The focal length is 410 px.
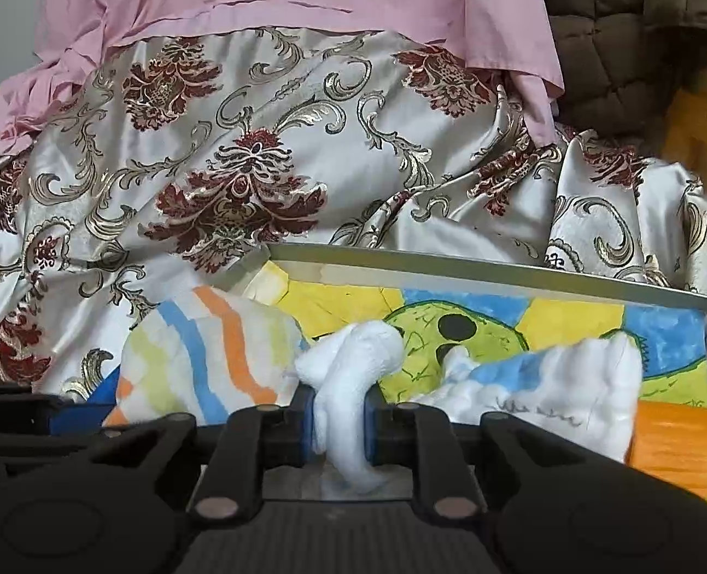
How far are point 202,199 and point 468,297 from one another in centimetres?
24.2

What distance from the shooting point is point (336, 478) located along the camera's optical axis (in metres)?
0.115

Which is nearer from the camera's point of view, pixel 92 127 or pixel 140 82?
pixel 92 127

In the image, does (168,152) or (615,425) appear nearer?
(615,425)

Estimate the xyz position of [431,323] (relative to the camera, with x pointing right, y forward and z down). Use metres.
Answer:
(0.051, 0.263, 0.024)

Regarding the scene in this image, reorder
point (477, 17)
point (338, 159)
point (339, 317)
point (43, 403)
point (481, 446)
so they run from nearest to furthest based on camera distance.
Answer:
point (481, 446), point (43, 403), point (339, 317), point (338, 159), point (477, 17)

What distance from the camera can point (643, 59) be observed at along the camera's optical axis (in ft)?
1.155

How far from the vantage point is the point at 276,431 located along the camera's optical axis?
0.092 m

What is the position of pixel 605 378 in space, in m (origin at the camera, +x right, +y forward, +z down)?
(0.077, 0.104, 0.027)

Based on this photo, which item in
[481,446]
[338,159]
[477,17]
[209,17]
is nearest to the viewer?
[481,446]

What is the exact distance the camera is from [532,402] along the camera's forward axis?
0.120m

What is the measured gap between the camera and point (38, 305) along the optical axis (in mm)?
252

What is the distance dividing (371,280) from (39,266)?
1.045 ft

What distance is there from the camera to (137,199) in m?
0.361

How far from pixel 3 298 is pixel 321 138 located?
0.366 metres

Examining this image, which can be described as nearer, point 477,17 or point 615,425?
point 615,425

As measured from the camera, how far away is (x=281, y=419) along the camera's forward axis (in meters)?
0.097

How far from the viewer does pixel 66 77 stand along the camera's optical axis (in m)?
0.544

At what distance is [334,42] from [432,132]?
211 mm

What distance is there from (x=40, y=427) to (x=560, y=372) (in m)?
0.214

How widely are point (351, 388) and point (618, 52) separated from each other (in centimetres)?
53.7

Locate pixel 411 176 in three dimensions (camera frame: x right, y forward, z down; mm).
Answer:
(57, 386, -109)

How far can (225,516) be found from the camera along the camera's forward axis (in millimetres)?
52
